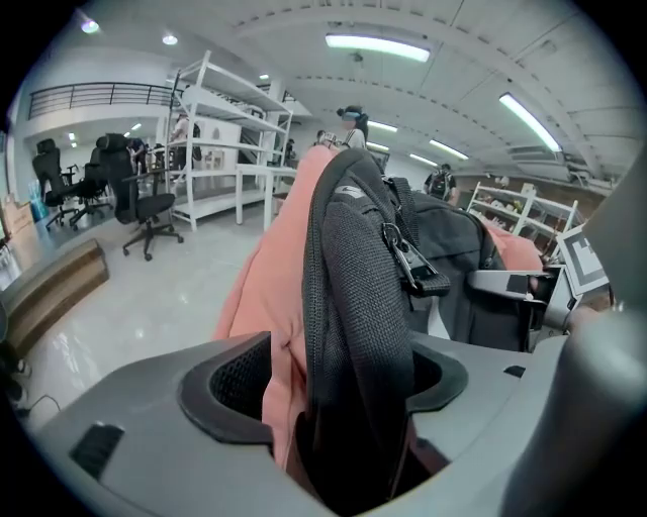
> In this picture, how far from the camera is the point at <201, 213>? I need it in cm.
About 150.6 centimetres
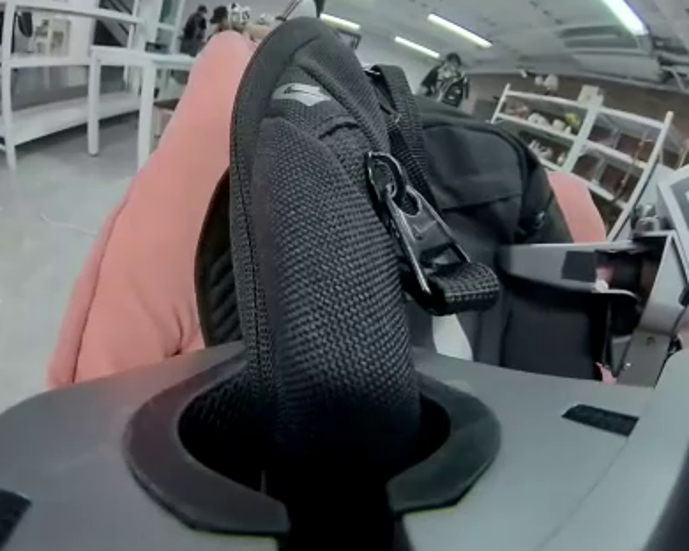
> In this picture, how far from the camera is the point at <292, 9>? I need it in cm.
About 91.4 centimetres
